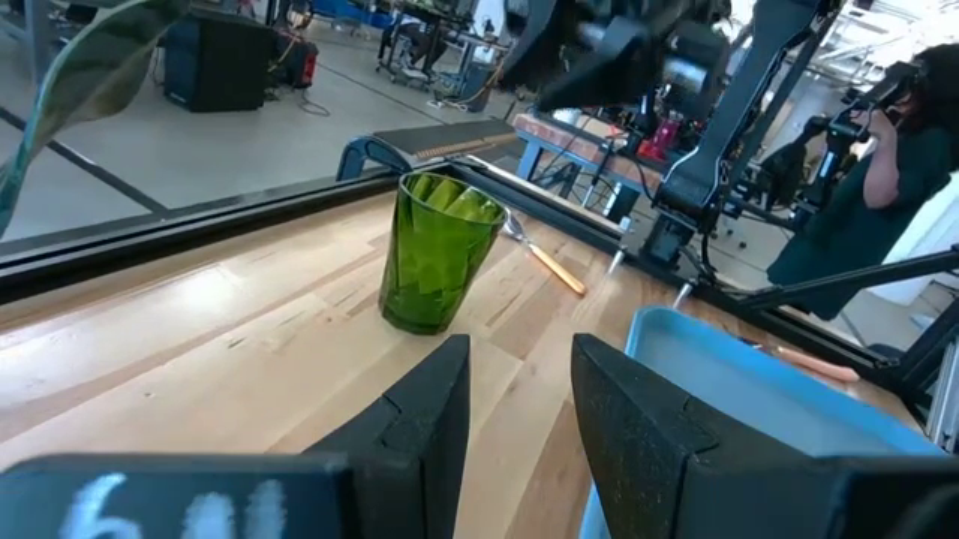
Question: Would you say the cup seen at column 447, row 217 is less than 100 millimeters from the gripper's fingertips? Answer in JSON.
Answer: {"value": false}

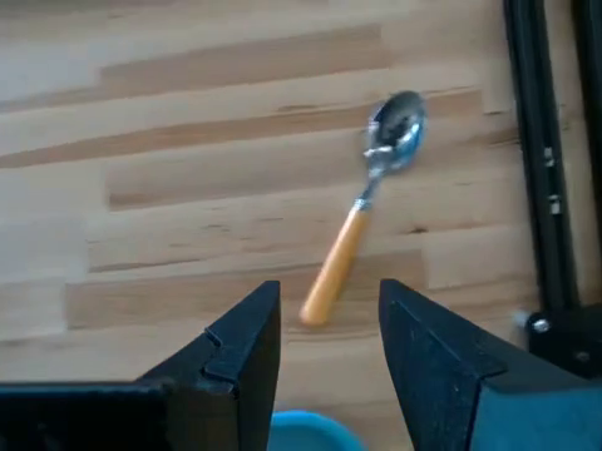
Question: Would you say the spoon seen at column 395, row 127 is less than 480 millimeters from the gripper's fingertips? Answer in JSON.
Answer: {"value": true}

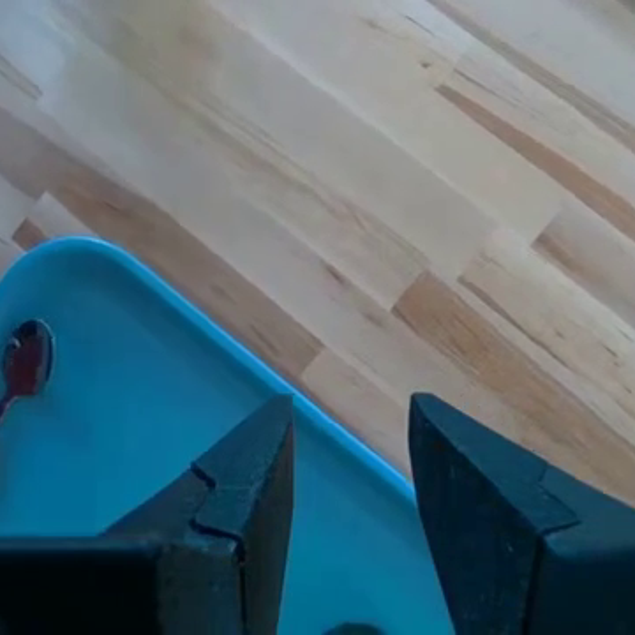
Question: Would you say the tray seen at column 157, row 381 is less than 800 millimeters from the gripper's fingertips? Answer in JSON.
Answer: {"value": true}

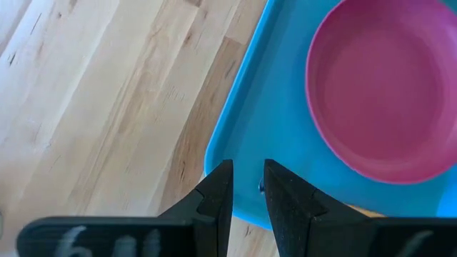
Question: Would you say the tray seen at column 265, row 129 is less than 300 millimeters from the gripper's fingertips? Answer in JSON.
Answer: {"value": true}

